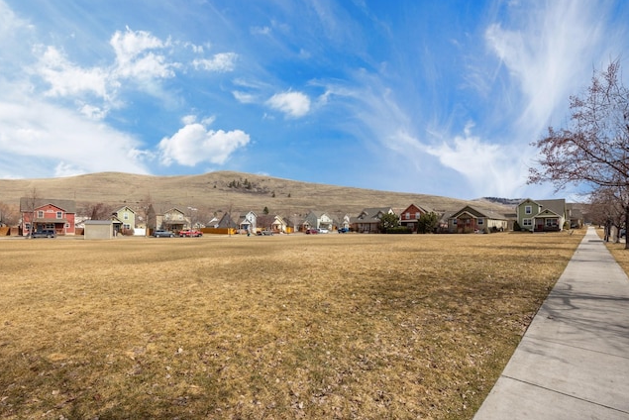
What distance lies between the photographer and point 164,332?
22.4 feet

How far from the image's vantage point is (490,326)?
22.7 ft

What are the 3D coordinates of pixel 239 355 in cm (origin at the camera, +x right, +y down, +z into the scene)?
(-138, 267, 567)

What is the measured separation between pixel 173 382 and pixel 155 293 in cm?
640

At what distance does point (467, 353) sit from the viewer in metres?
5.61

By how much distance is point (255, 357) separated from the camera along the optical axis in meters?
5.58

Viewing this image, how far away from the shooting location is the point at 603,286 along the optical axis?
416 inches

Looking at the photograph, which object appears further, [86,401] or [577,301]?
[577,301]

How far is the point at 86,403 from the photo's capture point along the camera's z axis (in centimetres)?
423

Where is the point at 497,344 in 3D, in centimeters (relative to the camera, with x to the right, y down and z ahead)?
(353, 259, 596)

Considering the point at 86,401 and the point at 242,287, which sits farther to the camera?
the point at 242,287

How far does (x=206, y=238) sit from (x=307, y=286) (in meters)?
57.5

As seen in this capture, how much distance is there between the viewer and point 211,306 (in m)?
8.74

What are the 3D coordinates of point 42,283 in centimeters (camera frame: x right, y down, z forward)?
(-1061, 289, 1202)

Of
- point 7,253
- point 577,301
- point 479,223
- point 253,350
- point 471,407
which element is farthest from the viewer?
point 479,223

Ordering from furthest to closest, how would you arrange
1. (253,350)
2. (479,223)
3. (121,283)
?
(479,223), (121,283), (253,350)

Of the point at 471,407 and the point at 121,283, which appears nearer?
the point at 471,407

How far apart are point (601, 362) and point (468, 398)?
2.77 metres

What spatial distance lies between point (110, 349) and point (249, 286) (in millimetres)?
5473

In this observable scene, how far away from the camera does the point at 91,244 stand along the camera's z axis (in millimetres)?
39642

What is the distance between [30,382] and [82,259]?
1965 cm

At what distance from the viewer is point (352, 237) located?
190ft

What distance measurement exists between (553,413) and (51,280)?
53.5 ft
